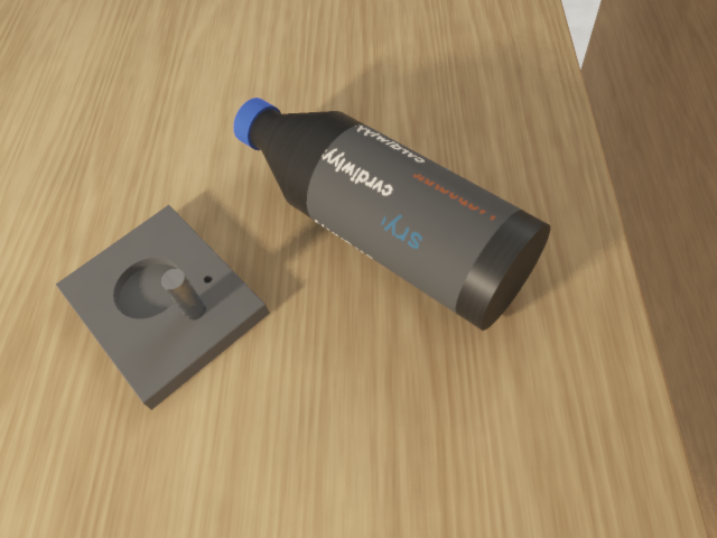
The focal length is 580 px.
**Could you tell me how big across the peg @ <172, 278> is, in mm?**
12 mm

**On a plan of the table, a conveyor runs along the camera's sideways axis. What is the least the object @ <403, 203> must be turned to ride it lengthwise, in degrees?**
40 degrees

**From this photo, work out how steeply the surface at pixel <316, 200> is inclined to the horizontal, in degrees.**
67 degrees

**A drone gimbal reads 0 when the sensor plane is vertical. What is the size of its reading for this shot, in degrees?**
59 degrees

